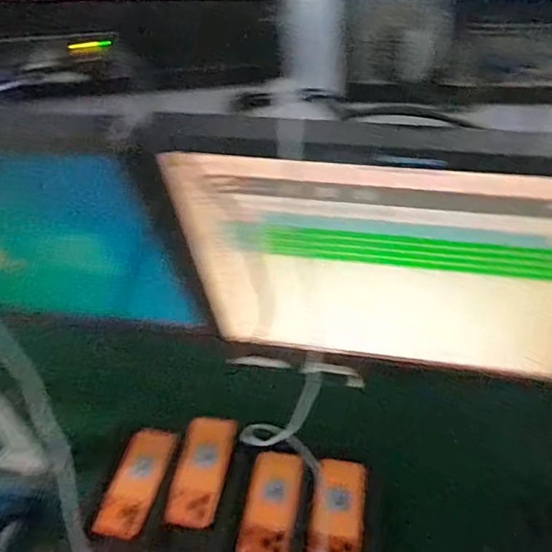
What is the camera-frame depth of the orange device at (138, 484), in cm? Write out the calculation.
Edge pixels: (157, 430), (113, 538)
True size parallel to the image plane: about 20.0 cm
Apparent size = sqrt((157 - 113)^2 + (538 - 430)^2) = 117 px
Focal length: about 500 px
Depth = focal length * true size / apparent size = 500 * 20.0 / 117 = 85.5 cm
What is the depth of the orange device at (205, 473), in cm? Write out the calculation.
Edge pixels: (215, 417), (185, 527)
True size parallel to the image plane: about 19.5 cm
Apparent size = sqrt((215 - 185)^2 + (527 - 417)^2) = 114 px
Depth = focal length * true size / apparent size = 500 * 19.5 / 114 = 85.5 cm
